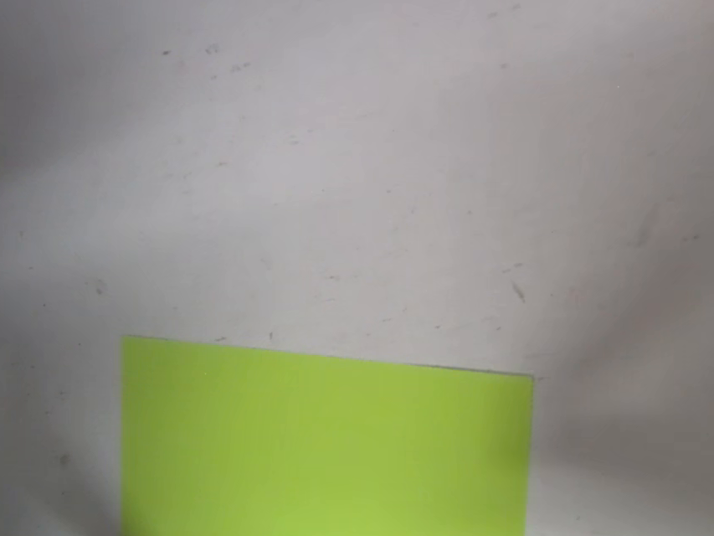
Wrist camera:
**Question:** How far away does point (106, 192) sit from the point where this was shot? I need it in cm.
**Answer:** Its depth is about 17.9 centimetres.

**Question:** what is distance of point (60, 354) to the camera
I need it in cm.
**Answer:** Estimated at 18.8 centimetres.

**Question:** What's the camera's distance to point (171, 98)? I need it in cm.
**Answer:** It's 16.9 centimetres away.

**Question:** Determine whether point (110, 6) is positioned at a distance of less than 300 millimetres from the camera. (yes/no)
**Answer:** yes

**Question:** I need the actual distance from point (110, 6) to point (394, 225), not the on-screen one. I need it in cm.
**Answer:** Looks like 9.9 centimetres.

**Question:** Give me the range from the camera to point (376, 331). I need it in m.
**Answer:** I'd say 0.138 metres.

